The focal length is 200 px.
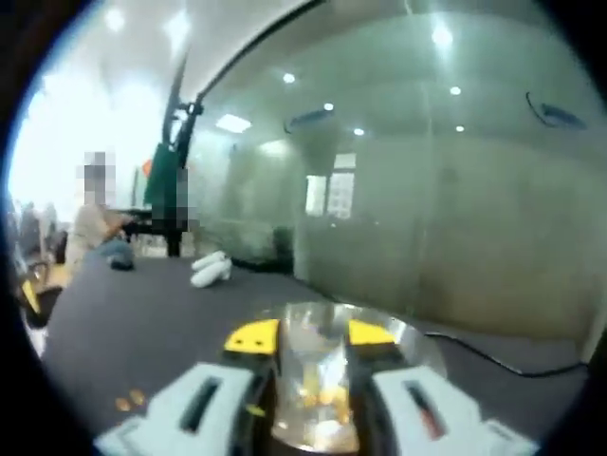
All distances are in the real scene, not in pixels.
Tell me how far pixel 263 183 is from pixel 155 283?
0.571m

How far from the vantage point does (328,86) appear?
1.812ft

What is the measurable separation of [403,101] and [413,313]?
528 millimetres

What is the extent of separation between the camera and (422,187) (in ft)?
1.278

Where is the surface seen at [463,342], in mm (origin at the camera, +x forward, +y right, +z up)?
(239, 271, -201)

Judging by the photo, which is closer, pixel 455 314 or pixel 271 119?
pixel 455 314

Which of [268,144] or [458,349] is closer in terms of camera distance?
[458,349]

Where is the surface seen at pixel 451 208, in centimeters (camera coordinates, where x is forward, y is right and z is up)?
(34.5, 29.3, 4.7)

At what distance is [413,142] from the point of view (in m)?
0.395

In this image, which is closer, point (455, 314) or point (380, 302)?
point (455, 314)

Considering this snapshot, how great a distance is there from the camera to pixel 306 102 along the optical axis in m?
0.620

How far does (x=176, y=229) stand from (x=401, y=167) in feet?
2.915

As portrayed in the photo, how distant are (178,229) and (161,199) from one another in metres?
0.166

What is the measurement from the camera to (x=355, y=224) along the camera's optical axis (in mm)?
519

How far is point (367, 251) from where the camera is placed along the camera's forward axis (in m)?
0.494

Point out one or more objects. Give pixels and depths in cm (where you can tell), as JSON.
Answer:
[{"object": "bowl", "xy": [417, 347], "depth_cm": 15.5}, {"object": "glass wall", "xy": [427, 218]}, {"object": "black cable", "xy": [494, 360]}]

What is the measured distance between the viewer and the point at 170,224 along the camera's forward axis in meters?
0.710

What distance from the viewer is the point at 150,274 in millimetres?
421
